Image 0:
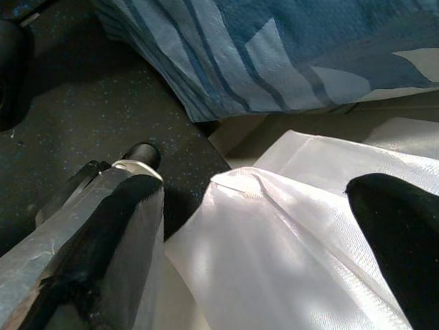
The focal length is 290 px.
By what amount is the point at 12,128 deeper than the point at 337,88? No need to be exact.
about 32 cm
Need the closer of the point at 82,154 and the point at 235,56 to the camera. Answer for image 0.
the point at 235,56
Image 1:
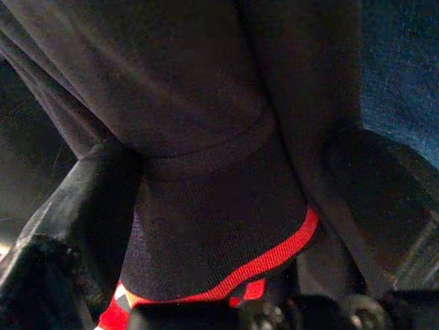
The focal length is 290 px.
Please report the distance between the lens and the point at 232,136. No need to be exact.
about 9 cm
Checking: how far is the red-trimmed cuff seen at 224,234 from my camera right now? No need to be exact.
about 10 cm
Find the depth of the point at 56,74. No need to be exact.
about 8 cm
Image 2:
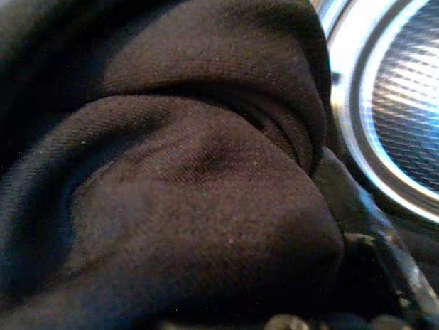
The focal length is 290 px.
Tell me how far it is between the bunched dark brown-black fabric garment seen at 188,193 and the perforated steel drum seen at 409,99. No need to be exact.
about 45 cm
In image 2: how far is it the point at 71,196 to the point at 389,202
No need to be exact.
about 47 cm
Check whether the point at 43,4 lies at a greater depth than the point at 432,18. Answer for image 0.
yes
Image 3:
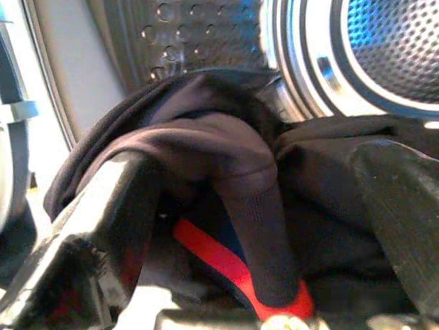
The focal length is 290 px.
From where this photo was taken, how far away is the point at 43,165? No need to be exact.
about 25 cm
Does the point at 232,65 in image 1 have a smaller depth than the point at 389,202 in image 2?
yes
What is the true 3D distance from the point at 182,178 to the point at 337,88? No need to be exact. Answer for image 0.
about 46 cm
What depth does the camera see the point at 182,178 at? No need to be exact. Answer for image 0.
about 64 cm
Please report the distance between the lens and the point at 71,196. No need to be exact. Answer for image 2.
about 6 cm
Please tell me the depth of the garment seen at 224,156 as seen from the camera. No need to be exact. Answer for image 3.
about 9 cm
